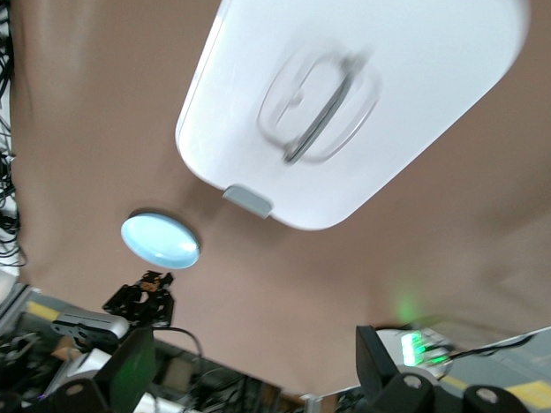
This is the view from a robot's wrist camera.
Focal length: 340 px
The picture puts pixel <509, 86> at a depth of 43 centimeters.
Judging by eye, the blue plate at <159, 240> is 82 centimeters from the camera.
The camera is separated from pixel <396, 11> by 27 centimeters.
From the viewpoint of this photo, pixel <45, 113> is 61 centimeters away.
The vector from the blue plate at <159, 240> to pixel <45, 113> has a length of 35 centimeters.
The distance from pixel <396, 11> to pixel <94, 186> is 68 centimeters.
